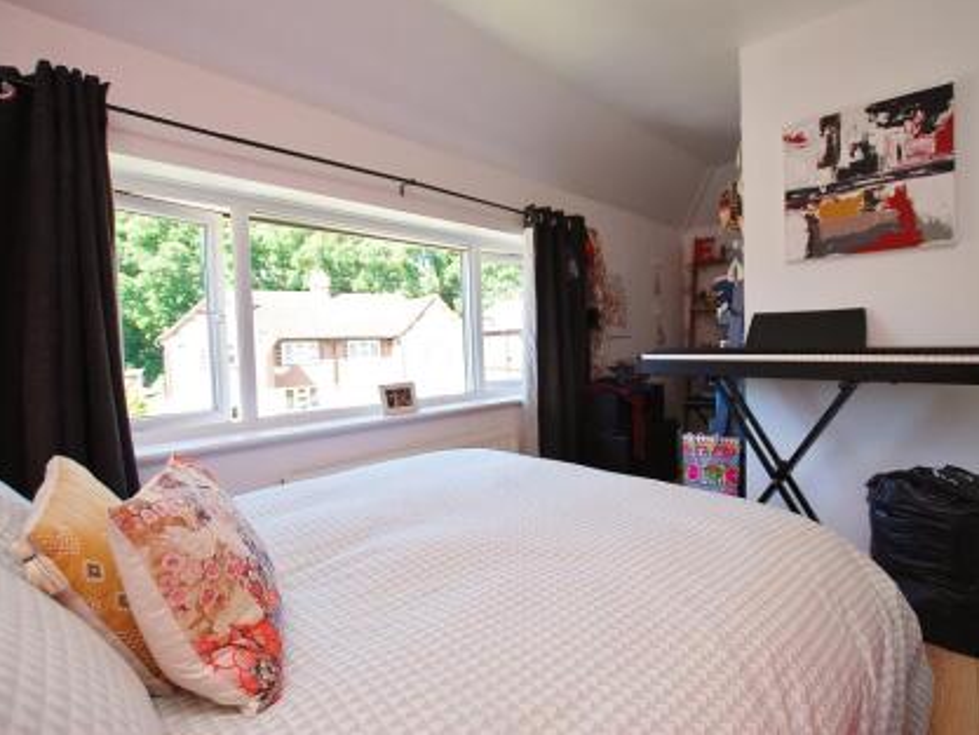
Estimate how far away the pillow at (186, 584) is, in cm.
80.1
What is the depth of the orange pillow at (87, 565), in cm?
81.0
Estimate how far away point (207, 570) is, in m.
0.731
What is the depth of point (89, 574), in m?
0.745
